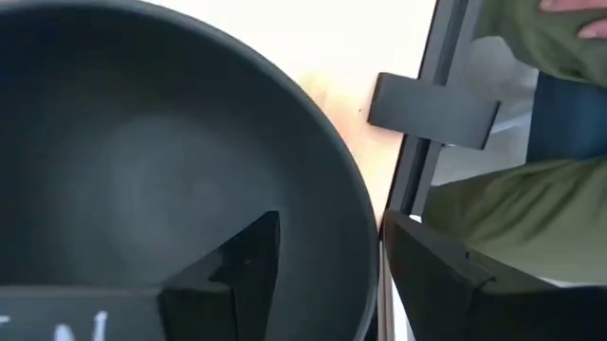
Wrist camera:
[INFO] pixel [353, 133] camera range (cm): 17.5
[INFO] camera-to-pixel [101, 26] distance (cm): 9.0
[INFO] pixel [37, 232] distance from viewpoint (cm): 13.7
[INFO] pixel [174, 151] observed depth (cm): 15.0
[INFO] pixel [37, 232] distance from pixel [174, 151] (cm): 6.9
